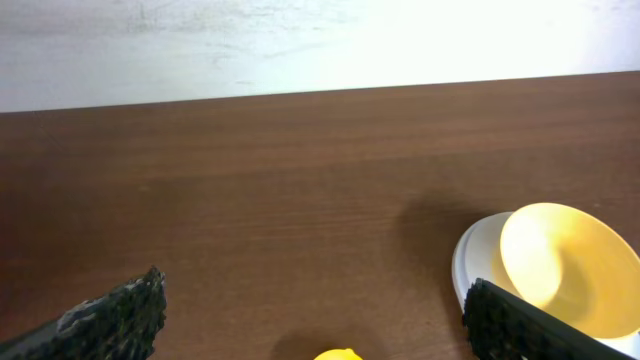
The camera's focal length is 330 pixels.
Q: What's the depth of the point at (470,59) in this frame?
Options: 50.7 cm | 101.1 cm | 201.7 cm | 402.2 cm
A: 50.7 cm
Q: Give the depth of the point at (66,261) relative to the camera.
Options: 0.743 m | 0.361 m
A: 0.361 m
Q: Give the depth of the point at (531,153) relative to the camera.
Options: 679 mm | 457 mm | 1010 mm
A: 457 mm
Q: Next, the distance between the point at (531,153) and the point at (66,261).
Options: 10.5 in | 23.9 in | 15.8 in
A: 23.9 in
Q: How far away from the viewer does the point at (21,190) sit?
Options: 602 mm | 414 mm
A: 414 mm
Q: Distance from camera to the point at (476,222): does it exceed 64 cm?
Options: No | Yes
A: No
